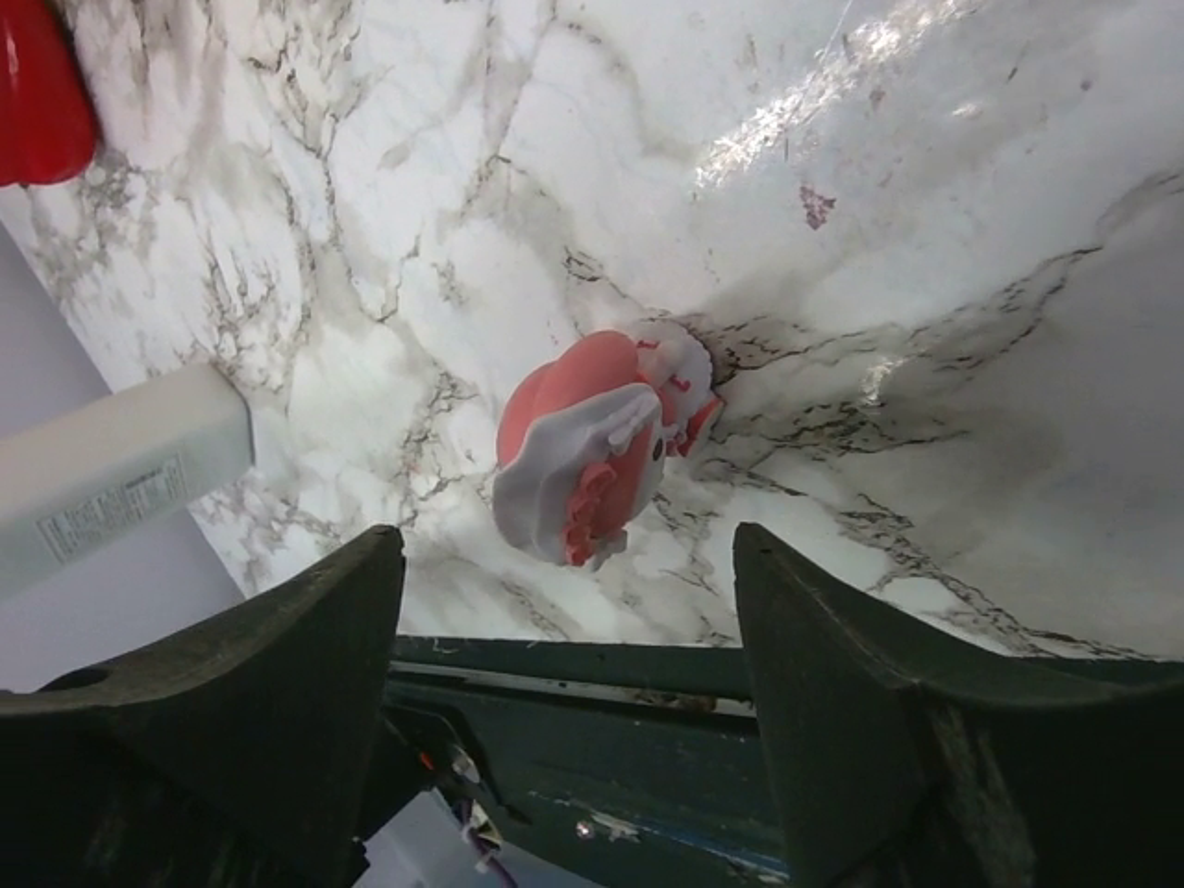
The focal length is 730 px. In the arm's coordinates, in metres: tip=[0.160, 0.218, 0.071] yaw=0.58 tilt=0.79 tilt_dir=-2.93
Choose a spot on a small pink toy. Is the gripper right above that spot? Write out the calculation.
Small pink toy: at (589, 430)
Going straight down, the gripper lands at: (602, 518)
Error right in the picture ≈ -0.005 m
Error up in the picture ≈ 0.020 m
Picture right, in the arm's axes = (cos(yaw), sin(yaw)) = (cos(0.58), sin(0.58)) = (0.836, 0.548)
Picture up, in the arm's axes = (-sin(yaw), cos(yaw)) = (-0.548, 0.836)
Move = error right × picture right + error up × picture up = -0.005 × (0.836, 0.548) + 0.020 × (-0.548, 0.836) = (-0.015, 0.014) m
Goal = tip + move = (0.160, 0.218) + (-0.015, 0.014) = (0.145, 0.232) m
Distance to move = √((-0.015)² + 0.014²) = 0.021 m
Lined up (within 0.02 m)? 0.021 ≥ 0.02, so no
